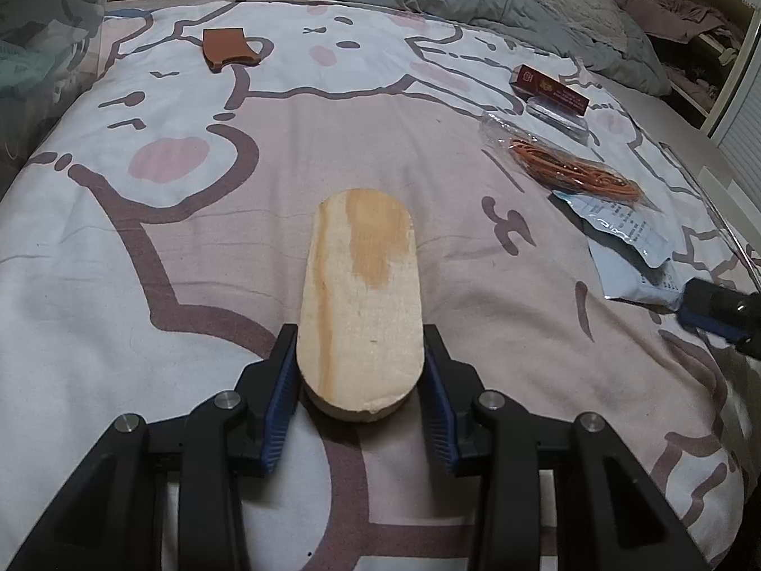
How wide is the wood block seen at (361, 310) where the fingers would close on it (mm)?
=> Approx. 37 millimetres
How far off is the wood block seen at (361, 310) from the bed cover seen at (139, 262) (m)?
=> Approx. 0.090 metres
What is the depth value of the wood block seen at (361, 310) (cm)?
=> Approx. 10.4 centimetres
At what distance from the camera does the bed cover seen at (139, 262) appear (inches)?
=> Approx. 4.7 inches
